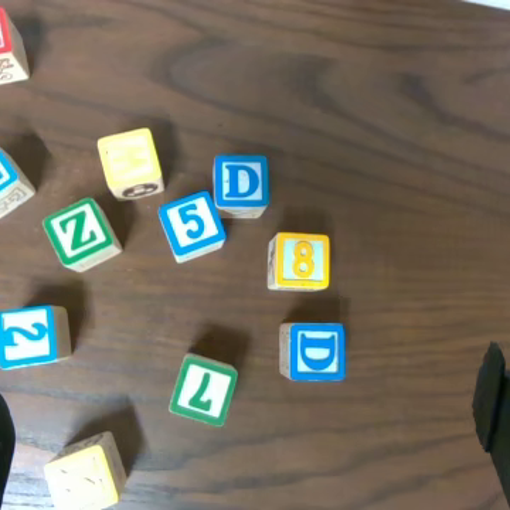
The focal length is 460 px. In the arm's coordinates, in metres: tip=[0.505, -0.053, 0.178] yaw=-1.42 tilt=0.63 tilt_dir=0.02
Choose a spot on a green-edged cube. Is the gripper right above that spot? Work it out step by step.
Green-edged cube: at (207, 377)
Spot straight below the gripper: (205, 373)
Offset right in the picture ~ 0.001 m
Offset up in the picture ~ -0.002 m
Picture right, in the arm's axes = (cos(yaw), sin(yaw)) = (cos(-1.42), sin(-1.42)) = (0.150, -0.989)
Picture up, in the arm's axes = (-sin(yaw), cos(yaw)) = (0.989, 0.150)
Move = offset right * picture right + offset up * picture up = 0.001 * (0.150, -0.989) + (-0.002) * (0.989, 0.150) = (-0.002, -0.001) m
New position = tip + move = (0.505, -0.053) + (-0.002, -0.001) = (0.503, -0.054) m
Distance to move = sqrt((-0.002)**2 + (-0.001)**2) = 0.002 m
Lined up (within 0.02 m)? 0.002 < 0.02, so yes
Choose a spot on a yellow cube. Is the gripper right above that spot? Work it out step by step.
Yellow cube: at (129, 157)
Spot straight below the gripper: (205, 373)
Offset right in the picture ~ -0.046 m
Offset up in the picture ~ 0.117 m
Picture right, in the arm's axes = (cos(yaw), sin(yaw)) = (cos(-1.42), sin(-1.42)) = (0.150, -0.989)
Picture up, in the arm's axes = (-sin(yaw), cos(yaw)) = (0.989, 0.150)
Move = offset right * picture right + offset up * picture up = -0.046 * (0.150, -0.989) + 0.117 * (0.989, 0.150) = (0.109, 0.063) m
New position = tip + move = (0.505, -0.053) + (0.109, 0.063) = (0.614, 0.010) m
Distance to move = sqrt(0.109**2 + 0.063**2) = 0.126 m
Lined up (within 0.02 m)? 0.126 >= 0.02, so no
